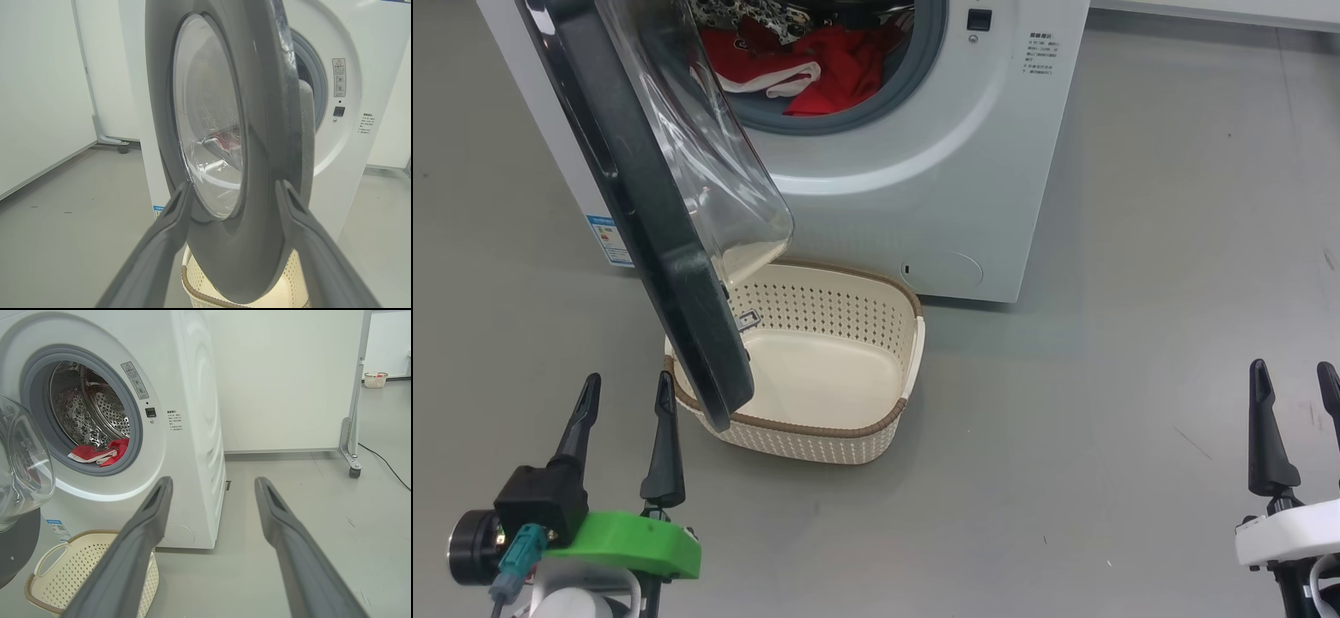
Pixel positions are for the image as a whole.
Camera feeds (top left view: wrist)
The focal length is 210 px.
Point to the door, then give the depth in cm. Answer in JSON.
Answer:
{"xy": [265, 128], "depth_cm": 11.5}

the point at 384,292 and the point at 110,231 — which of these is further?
the point at 110,231

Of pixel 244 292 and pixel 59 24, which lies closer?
pixel 244 292

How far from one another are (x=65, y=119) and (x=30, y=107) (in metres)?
0.185

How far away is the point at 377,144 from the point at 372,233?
54.4 centimetres

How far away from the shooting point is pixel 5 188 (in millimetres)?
864

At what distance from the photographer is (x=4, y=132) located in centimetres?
84.7

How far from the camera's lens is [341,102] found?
43.9cm

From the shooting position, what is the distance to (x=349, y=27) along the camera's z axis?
0.368 meters

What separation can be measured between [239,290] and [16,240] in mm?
882

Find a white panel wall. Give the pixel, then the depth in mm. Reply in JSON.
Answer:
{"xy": [13, 106], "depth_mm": 870}

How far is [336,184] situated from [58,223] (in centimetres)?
95.9

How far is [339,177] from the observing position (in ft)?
1.605

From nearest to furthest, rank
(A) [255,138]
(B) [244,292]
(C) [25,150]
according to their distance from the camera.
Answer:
(A) [255,138] → (B) [244,292] → (C) [25,150]

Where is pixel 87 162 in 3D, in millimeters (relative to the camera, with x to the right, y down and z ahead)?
(-686, 49, 1297)

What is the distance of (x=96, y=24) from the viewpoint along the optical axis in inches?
43.20

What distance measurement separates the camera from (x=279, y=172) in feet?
0.383

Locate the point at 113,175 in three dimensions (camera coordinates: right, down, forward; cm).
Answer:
(-47.4, 11.6, 114.5)

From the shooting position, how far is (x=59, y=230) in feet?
2.576
